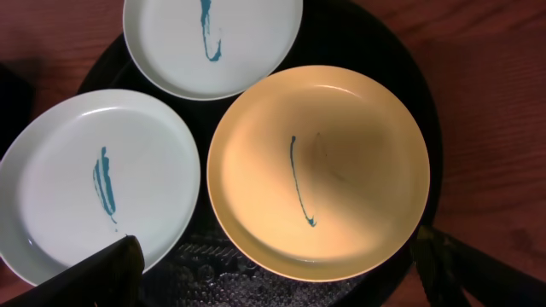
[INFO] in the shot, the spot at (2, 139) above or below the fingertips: above
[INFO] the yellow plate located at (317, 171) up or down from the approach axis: down
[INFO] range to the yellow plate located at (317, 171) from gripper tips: 158 millimetres
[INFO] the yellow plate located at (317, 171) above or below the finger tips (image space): above
